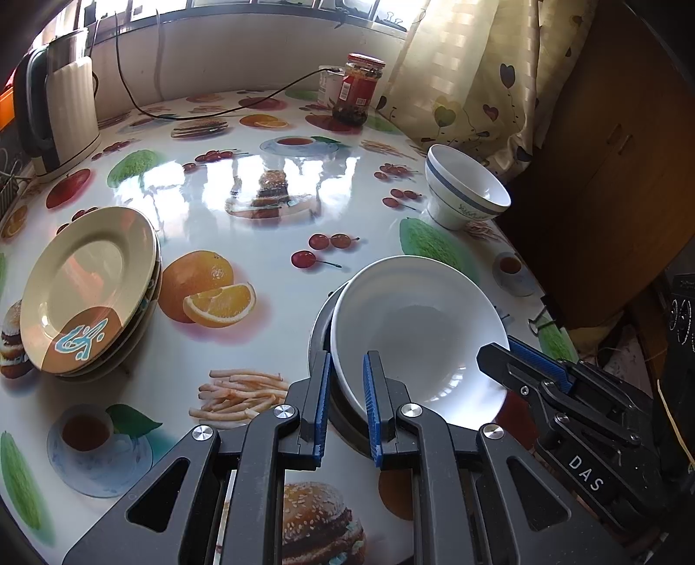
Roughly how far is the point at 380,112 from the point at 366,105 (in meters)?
0.170

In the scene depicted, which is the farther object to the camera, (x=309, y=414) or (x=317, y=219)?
(x=317, y=219)

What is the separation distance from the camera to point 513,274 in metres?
0.291

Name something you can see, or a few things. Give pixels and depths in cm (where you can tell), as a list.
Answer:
- curtain (469, 73)
- white bowl (416, 330): 16.1 cm
- blue-banded footed bowl (464, 186): 22.6 cm
- red-lidded jar (358, 88): 35.6 cm
- grey metal dish (319, 330)
- kettle (57, 117)

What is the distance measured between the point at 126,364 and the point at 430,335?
0.209m

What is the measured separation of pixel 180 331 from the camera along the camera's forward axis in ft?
0.522

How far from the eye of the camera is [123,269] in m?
0.143

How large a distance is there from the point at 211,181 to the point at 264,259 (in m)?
0.129

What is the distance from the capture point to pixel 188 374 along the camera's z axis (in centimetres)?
14.6

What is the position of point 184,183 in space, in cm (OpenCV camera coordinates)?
(-17.7, -11.9, 23.7)

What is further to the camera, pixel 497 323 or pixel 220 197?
pixel 220 197

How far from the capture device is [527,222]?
2.676 feet

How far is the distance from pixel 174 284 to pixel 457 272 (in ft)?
0.674

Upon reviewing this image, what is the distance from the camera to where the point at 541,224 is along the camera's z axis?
772 millimetres

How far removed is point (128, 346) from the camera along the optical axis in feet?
0.418

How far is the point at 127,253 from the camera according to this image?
0.149 metres

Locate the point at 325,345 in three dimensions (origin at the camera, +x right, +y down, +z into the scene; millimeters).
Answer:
(-11, 28, 136)

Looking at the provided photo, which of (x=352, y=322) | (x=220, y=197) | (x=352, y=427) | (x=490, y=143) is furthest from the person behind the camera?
(x=490, y=143)
